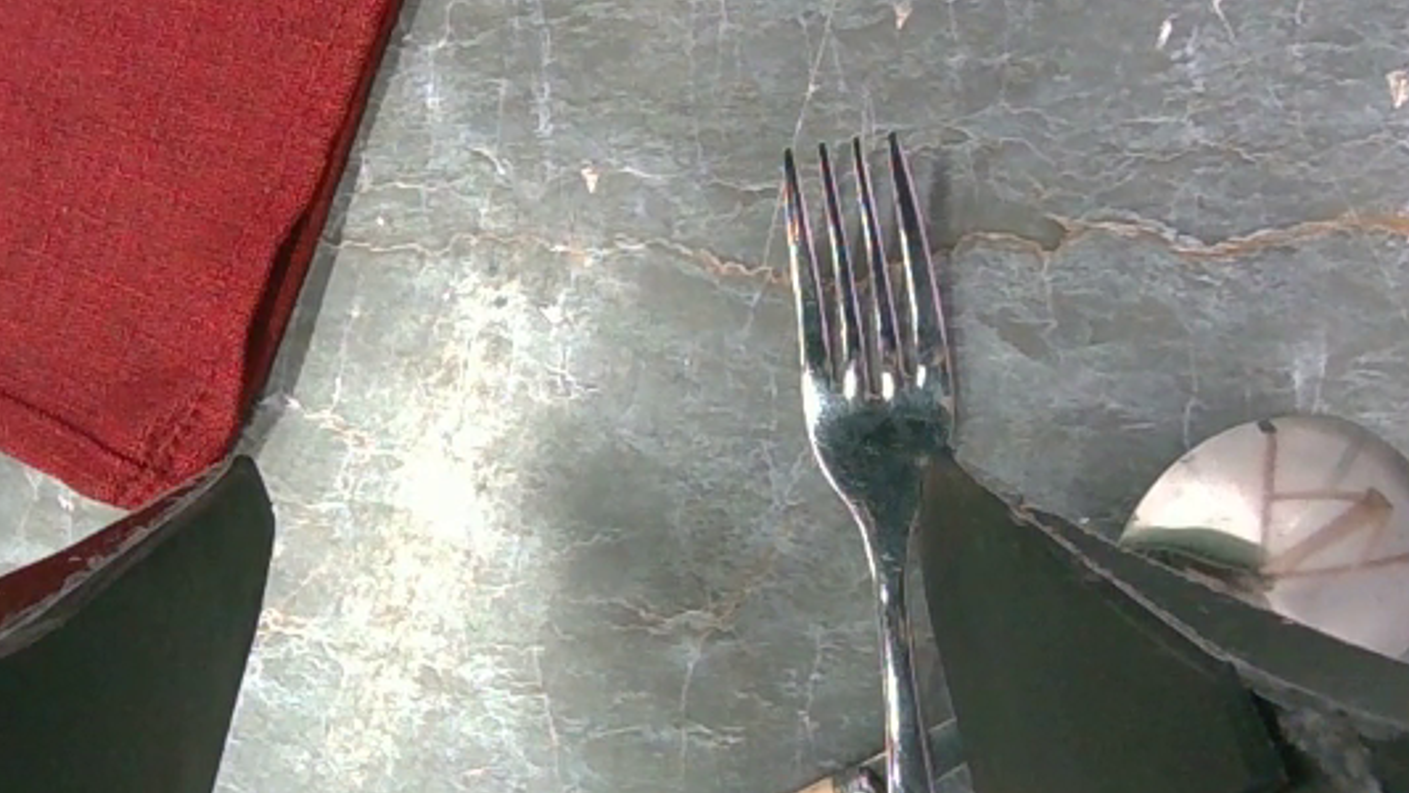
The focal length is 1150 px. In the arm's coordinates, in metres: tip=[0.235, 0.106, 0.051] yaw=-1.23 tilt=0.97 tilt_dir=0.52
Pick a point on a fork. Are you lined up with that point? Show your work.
Fork: pixel (876, 350)
Spot straight below the gripper: (661, 470)
Gap right in the picture ≈ 0.036 m
Gap up in the picture ≈ 0.019 m
Picture right, in the arm's axes = (cos(yaw), sin(yaw)) = (cos(-1.23), sin(-1.23)) = (0.334, -0.942)
Picture up, in the arm's axes = (-sin(yaw), cos(yaw)) = (0.942, 0.334)
Move = gap right × picture right + gap up × picture up = 0.036 × (0.334, -0.942) + 0.019 × (0.942, 0.334) = (0.030, -0.028) m
New position = tip + move = (0.235, 0.106) + (0.030, -0.028) = (0.265, 0.078) m
Distance to move = √(0.030² + (-0.028)²) = 0.041 m
Lined up (within 0.02 m)? 0.041 ≥ 0.02, so no
